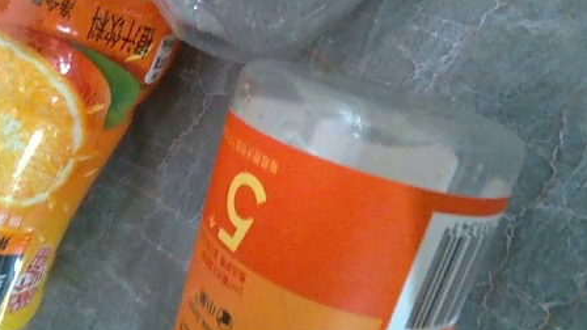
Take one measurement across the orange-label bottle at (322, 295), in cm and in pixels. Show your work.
Physical size ≈ 5.1 cm
Edges: (191, 264), (451, 327)
Size in the image = √((451 − 191)² + (327 − 264)²) = 268 px
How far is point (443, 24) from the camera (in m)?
0.130
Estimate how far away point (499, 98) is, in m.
0.125
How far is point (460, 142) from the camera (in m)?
0.081
